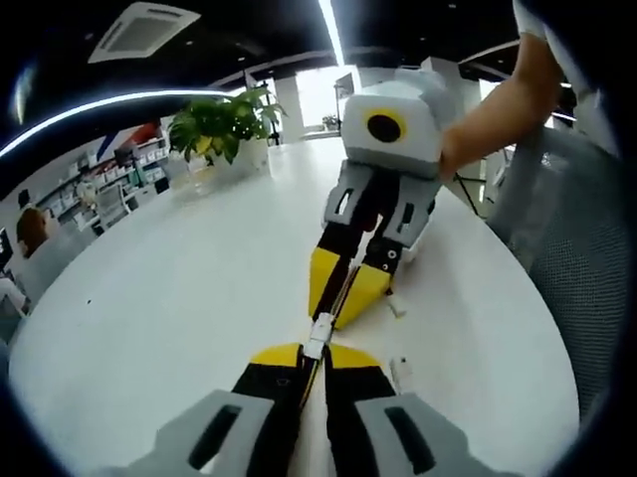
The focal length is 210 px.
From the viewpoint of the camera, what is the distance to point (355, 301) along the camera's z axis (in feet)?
0.433

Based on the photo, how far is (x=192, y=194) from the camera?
580 millimetres

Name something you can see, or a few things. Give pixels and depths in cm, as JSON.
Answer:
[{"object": "potted plant", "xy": [224, 124], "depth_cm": 48.7}, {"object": "small white JST connector", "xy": [319, 334], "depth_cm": 12.9}, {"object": "round white table", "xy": [169, 298], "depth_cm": 18.5}]

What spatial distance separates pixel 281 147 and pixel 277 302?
1.481 m

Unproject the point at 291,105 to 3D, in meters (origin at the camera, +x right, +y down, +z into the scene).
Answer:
(-0.669, -3.867, 4.729)

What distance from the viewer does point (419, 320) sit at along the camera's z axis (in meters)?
0.131

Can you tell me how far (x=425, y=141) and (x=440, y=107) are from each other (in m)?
0.037

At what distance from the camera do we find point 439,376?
0.093 m

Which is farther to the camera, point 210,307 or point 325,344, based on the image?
point 210,307

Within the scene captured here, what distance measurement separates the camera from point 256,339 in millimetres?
139

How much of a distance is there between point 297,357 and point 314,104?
19.522 ft

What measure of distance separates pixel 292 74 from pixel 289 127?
166.0 centimetres

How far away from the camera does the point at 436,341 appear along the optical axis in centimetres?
11.4

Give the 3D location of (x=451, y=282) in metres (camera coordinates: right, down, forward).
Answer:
(0.118, 0.030, 0.154)

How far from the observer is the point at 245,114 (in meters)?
0.502

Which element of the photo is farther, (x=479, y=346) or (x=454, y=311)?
(x=454, y=311)

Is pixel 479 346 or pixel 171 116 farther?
pixel 171 116

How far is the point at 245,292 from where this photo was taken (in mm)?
183
